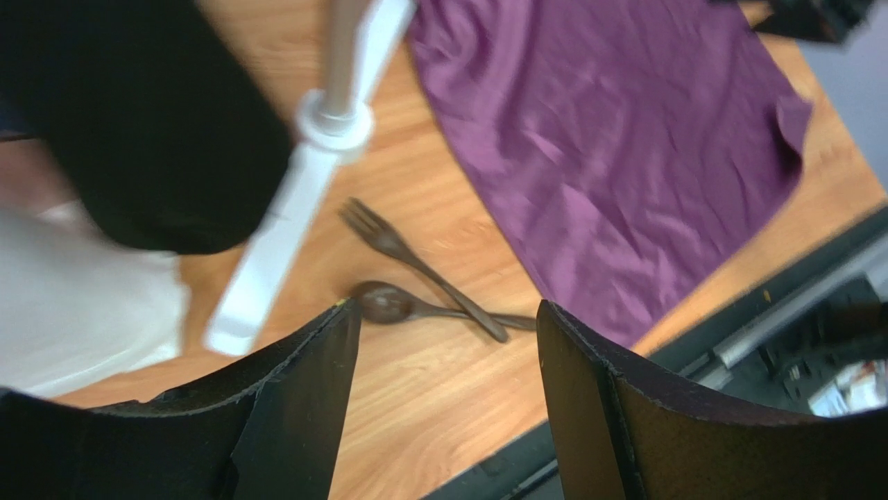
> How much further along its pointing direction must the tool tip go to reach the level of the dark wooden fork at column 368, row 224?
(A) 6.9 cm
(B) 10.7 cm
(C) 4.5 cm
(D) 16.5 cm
(D) 16.5 cm
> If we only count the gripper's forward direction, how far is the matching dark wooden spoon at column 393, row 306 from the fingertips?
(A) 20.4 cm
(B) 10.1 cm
(B) 10.1 cm
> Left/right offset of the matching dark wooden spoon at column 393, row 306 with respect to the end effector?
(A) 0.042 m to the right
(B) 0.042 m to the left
(B) 0.042 m to the left
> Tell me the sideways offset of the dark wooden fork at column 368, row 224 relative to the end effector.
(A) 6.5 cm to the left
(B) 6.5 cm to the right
(A) 6.5 cm to the left
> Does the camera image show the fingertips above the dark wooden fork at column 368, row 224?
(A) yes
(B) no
(B) no
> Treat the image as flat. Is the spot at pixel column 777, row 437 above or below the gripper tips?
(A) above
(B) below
(B) below
